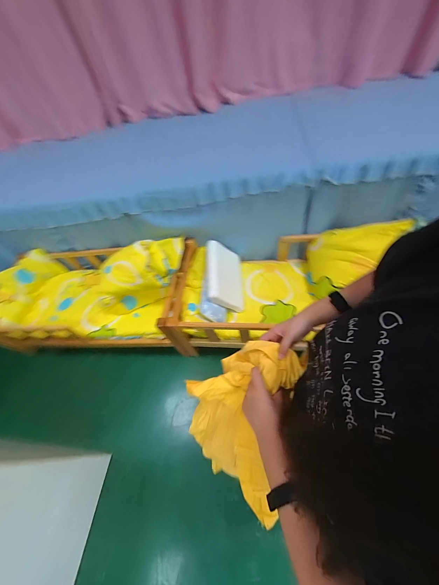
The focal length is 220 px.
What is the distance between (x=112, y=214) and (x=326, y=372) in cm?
146.7

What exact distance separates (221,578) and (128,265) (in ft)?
5.199

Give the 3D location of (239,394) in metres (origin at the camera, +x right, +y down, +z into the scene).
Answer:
(0.052, 0.262, 0.562)

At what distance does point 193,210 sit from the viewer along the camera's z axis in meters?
1.292

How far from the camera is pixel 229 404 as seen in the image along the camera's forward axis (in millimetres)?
565

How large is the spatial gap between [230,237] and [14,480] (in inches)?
77.69

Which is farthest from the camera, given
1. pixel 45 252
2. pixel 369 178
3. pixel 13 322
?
pixel 45 252

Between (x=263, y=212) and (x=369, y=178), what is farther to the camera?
(x=263, y=212)

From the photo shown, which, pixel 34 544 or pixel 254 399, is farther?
pixel 34 544

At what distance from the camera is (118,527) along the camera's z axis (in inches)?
52.70

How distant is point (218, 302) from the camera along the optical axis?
4.231 feet

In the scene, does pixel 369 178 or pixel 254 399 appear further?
pixel 369 178

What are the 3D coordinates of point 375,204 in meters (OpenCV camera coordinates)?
(0.846, -0.475, 1.189)

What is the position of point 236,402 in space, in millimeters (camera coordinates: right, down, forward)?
(43, 279, 558)

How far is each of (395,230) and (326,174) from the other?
1.385 feet

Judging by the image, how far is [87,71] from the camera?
4.824 ft

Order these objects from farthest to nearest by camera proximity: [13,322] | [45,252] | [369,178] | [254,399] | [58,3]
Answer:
[45,252], [13,322], [58,3], [369,178], [254,399]

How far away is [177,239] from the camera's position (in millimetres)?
1450

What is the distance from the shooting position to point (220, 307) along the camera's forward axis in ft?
4.267

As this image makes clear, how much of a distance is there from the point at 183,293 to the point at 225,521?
1.233 metres

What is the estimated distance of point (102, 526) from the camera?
1315 mm

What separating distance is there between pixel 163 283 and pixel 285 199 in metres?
0.831

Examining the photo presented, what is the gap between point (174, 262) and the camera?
4.815 feet
